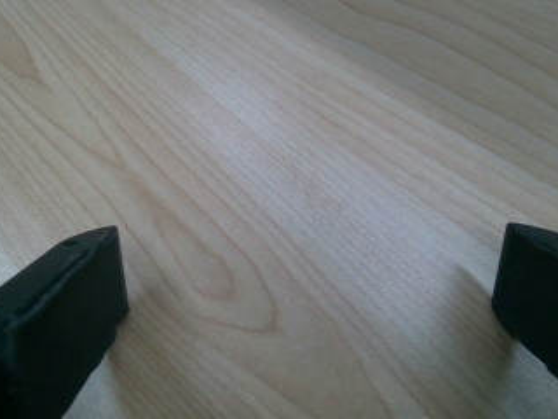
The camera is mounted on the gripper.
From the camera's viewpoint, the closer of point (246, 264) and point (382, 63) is point (246, 264).
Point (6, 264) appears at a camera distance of 4 inches.
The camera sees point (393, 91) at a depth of 5 inches.
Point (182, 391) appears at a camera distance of 3 inches.
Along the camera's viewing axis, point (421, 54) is 5 inches out.
